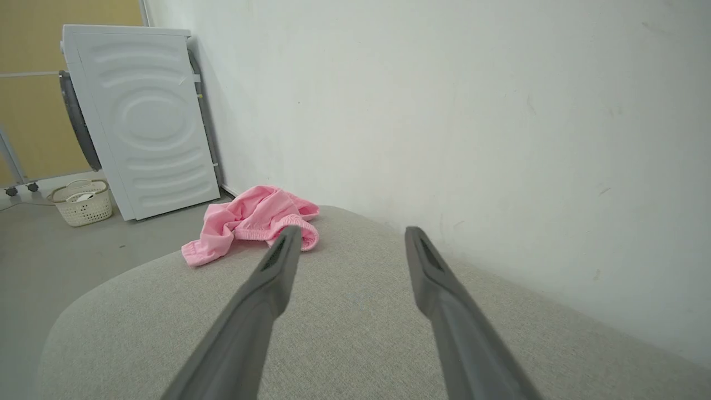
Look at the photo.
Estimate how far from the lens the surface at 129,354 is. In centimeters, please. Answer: 27.7 centimeters.
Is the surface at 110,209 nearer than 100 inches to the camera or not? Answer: Yes.
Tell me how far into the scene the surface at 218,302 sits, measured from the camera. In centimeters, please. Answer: 33.0 centimeters.
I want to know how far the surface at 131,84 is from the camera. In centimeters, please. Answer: 121.4 centimeters.
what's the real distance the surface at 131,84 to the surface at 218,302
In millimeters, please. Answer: 1381 millimeters.
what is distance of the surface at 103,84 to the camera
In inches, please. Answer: 45.1 inches.
